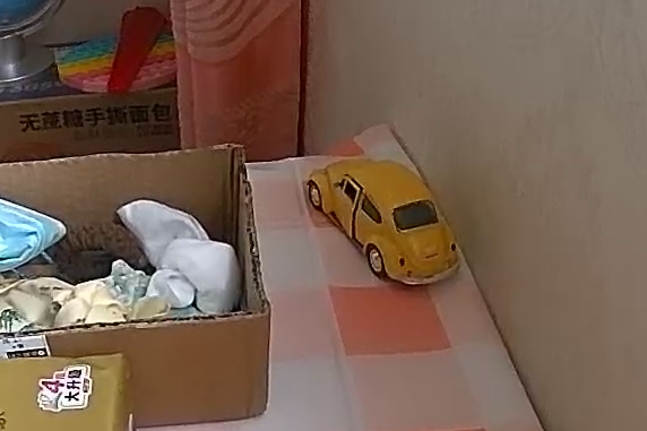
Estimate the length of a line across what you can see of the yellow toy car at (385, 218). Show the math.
Actual size ≈ 5.4 cm
Edges: (357, 245), (426, 180)
Size in pixels = √((426 - 357)² + (245 - 180)²) = 95 px
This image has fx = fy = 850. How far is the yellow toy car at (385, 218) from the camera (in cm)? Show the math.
Distance = focal length × actual size / size in pixels = 850 × 5.4 / 95 = 48.3 cm
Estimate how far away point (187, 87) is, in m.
0.950
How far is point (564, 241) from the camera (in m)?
0.350
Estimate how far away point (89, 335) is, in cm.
33.7
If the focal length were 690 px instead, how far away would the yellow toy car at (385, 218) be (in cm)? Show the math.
Distance = focal length × actual size / size in pixels = 690 × 5.4 / 95 = 39.2 cm
